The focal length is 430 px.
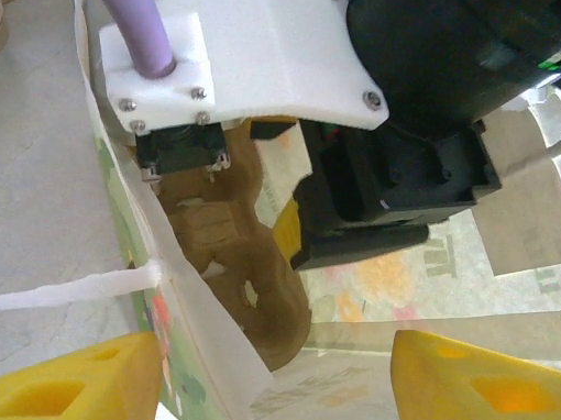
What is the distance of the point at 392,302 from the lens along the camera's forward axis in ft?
0.758

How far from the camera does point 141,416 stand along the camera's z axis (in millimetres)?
82

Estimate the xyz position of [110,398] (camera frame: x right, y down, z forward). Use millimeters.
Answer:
(-26, 29, 67)

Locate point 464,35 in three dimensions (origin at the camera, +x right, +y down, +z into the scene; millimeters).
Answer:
(45, -42, 103)

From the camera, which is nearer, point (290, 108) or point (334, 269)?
point (290, 108)

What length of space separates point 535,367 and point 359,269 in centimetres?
18.1

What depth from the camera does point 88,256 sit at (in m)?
0.316

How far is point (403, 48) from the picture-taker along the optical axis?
0.375 feet

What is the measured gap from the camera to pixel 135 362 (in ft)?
0.260

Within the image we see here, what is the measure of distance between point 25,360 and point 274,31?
284 millimetres

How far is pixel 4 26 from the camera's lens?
0.286 m

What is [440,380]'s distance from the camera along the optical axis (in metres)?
0.070

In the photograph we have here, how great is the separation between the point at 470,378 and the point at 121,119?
0.286 ft

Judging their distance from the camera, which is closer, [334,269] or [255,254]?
[334,269]

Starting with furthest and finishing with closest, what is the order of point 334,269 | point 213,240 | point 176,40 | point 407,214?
point 213,240, point 334,269, point 407,214, point 176,40

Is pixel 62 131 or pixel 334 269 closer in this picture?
pixel 334 269

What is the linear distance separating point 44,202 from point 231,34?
0.265 meters

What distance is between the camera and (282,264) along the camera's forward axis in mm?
316

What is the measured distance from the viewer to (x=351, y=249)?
15.2 centimetres

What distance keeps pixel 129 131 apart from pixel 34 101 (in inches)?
11.00

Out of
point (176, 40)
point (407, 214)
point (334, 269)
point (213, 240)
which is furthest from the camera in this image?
point (213, 240)

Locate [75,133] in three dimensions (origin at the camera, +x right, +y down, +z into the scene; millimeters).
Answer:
(-161, -60, 333)

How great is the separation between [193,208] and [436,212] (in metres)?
0.206
